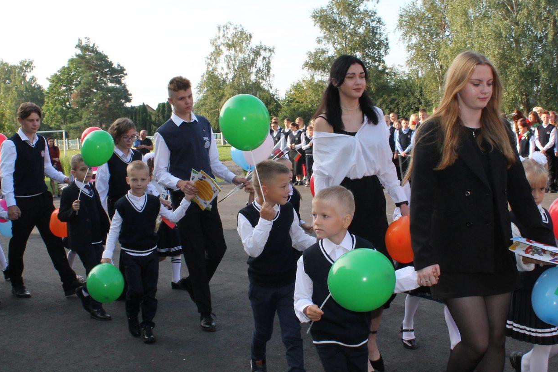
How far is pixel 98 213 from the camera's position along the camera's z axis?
610 cm

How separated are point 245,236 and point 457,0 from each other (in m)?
39.8

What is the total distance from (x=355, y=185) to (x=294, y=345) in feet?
3.75

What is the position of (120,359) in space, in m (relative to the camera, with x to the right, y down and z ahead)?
(-1.28, 1.41, 4.53)

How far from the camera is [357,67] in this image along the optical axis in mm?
3783

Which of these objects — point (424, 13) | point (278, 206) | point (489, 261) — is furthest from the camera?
point (424, 13)

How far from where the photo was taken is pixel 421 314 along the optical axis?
5.26 metres

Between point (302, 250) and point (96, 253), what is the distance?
312cm

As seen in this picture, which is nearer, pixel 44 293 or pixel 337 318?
pixel 337 318

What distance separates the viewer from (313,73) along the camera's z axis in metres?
54.0

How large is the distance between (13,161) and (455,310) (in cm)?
501

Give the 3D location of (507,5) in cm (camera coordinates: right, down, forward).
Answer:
(1611, -1271, 3720)

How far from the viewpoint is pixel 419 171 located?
2826mm

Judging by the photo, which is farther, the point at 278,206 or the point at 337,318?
the point at 278,206

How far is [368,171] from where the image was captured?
3.80 metres

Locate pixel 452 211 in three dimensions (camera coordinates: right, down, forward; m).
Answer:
(0.89, 0.13, 2.75)

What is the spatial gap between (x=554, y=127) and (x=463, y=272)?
1332cm

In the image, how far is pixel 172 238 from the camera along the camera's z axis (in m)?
6.60

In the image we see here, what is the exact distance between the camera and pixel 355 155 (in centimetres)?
373

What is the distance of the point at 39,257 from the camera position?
876 cm

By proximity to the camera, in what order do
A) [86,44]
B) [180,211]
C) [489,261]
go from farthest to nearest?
[86,44]
[180,211]
[489,261]

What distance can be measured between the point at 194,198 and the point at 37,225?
246 centimetres

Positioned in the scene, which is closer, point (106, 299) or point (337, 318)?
point (337, 318)
